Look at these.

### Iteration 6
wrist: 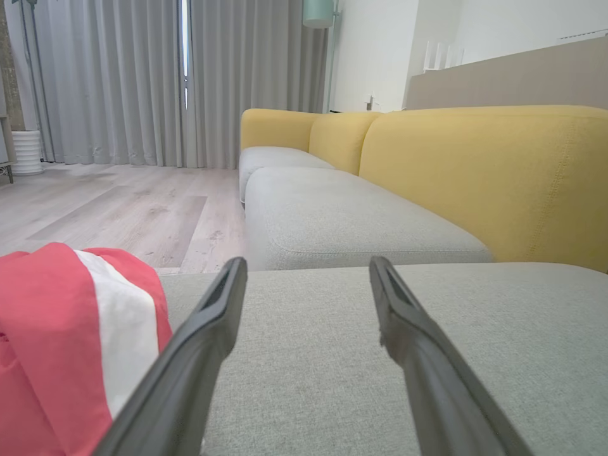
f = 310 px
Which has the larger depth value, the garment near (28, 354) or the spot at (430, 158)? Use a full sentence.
Of the garment near (28, 354) and the spot at (430, 158), the more distant from the viewpoint is the spot at (430, 158).
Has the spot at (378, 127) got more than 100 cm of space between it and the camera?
Yes.
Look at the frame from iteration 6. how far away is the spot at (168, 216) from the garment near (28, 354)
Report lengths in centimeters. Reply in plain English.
Straight-line distance, the garment near (28, 354) to the spot at (168, 216): 176 cm.

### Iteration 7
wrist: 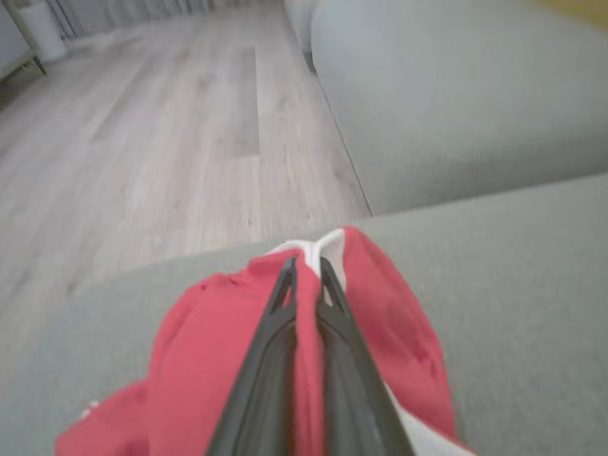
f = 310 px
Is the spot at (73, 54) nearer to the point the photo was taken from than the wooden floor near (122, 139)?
No.

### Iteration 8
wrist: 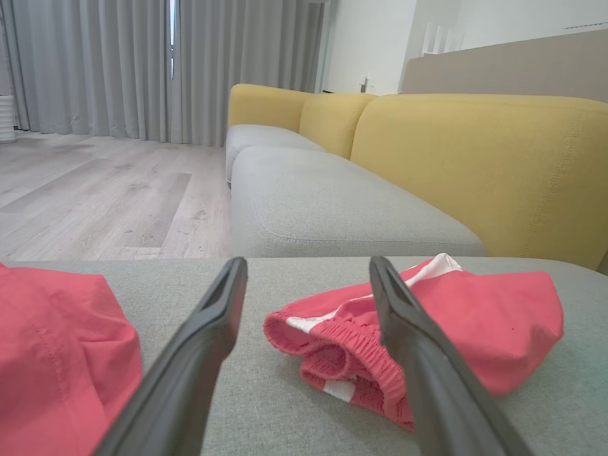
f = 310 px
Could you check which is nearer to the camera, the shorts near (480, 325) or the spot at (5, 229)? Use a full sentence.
Out of the shorts near (480, 325) and the spot at (5, 229), closest to the camera is the shorts near (480, 325).
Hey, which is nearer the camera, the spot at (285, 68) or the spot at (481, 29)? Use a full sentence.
Weighing the spot at (285, 68) against the spot at (481, 29) for camera distance, the nearer is the spot at (481, 29).
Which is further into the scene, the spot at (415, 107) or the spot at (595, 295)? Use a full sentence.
Between the spot at (415, 107) and the spot at (595, 295), the object deeper in the scene is the spot at (415, 107).
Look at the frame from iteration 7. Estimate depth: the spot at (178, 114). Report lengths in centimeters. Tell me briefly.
The camera depth at the spot at (178, 114) is 136 cm.
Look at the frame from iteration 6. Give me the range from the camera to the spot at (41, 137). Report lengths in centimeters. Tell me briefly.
The spot at (41, 137) is at a depth of 304 cm.
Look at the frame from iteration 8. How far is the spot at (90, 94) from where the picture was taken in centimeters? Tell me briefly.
The spot at (90, 94) sits 298 cm from the camera.
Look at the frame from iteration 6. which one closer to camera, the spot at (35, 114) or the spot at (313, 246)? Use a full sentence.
Looking at the spot at (35, 114) and the spot at (313, 246), what sits nearer the lens is the spot at (313, 246).
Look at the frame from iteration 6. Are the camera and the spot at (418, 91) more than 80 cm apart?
Yes.
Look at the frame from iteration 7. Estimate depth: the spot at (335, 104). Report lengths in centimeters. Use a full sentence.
The spot at (335, 104) lies at roughly 89 cm from the camera.
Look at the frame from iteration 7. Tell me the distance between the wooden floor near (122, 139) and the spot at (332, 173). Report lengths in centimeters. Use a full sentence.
Going straight from the wooden floor near (122, 139) to the spot at (332, 173) covers 91 cm.
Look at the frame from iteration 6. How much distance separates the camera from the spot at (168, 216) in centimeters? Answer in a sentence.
The distance between the camera and the spot at (168, 216) comes out to 179 cm.
